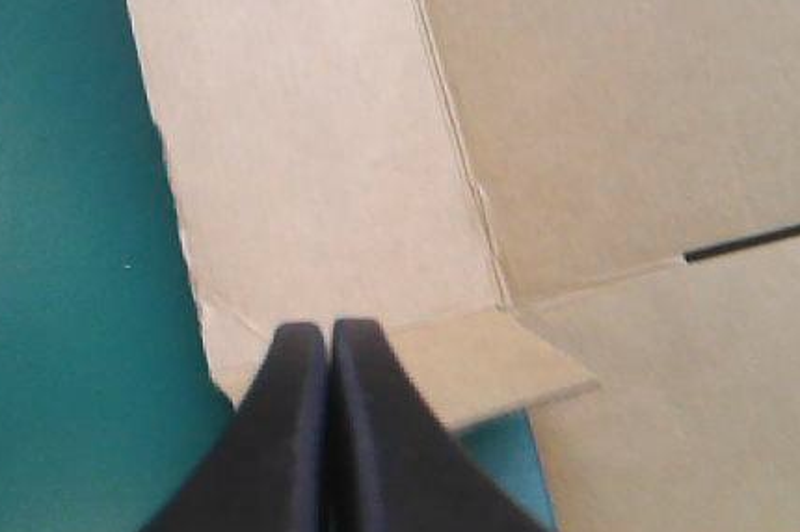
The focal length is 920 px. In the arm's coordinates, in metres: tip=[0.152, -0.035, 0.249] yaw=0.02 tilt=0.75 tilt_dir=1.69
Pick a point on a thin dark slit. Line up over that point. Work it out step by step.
Thin dark slit: at (791, 231)
Spot straight below the gripper: (392, 465)
Gap right in the image ≈ 0.134 m
Gap up in the image ≈ 0.067 m
Image right, in the arm's axes = (cos(yaw), sin(yaw)) = (cos(0.02), sin(0.02)) = (1.000, 0.020)
Image up, in the arm's axes = (-sin(yaw), cos(yaw)) = (-0.020, 1.000)
Move = gap right × image right + gap up × image up = 0.134 × (1.000, 0.020) + 0.067 × (-0.020, 1.000) = (0.133, 0.070) m
Target = tip + move = (0.152, -0.035) + (0.133, 0.070) = (0.285, 0.035) m
Length of the move = √(0.133² + 0.070²) = 0.150 m
Lined up before moving (within 0.02 m)? 0.150 ≥ 0.02, so no
